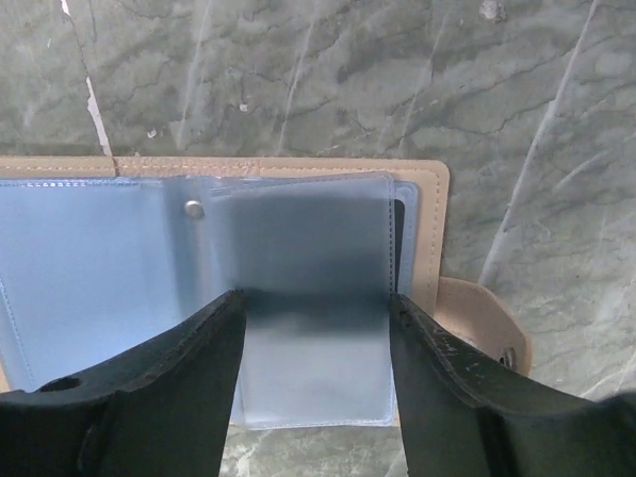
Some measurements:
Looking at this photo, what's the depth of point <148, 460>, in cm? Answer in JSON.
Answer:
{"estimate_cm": 7.3}
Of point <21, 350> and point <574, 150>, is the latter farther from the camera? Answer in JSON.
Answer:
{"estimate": false}
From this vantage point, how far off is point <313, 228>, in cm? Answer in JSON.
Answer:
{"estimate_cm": 15.0}
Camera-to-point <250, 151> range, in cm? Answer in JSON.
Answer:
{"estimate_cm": 14.2}
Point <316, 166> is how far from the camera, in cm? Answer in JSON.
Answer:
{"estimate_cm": 14.3}
